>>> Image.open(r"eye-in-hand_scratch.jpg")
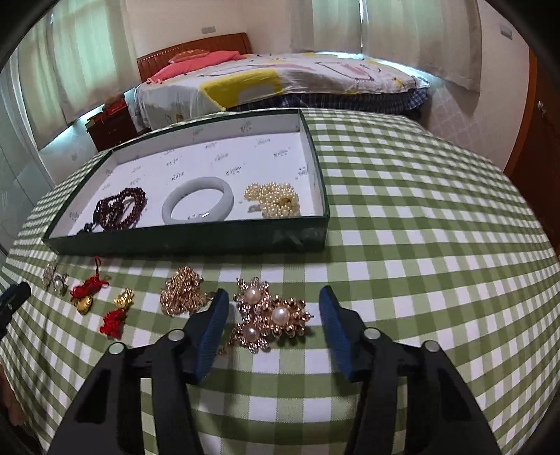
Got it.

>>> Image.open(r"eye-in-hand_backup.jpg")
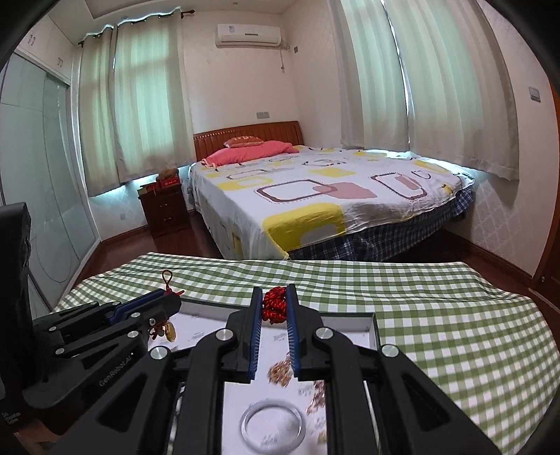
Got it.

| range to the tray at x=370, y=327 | 25 cm |
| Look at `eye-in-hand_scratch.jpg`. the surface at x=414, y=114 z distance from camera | 104 cm |
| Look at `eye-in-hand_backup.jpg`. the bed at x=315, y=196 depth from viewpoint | 61 cm |
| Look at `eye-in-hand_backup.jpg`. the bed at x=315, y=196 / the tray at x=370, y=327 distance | 44 cm |
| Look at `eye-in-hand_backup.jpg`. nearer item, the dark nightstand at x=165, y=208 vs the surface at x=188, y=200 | The dark nightstand at x=165, y=208 |
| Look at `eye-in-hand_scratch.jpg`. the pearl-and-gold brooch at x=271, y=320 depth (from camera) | 11 cm |
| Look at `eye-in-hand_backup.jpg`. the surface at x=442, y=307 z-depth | 25 cm |
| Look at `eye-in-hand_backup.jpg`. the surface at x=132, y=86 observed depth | 148 cm |
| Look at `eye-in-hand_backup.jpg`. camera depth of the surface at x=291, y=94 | 240 cm |
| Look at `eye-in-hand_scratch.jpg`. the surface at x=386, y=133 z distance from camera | 26 cm |
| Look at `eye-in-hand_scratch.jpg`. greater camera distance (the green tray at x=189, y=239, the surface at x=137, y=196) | The surface at x=137, y=196 |
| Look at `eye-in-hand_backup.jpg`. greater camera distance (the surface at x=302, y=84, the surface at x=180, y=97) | The surface at x=302, y=84 |
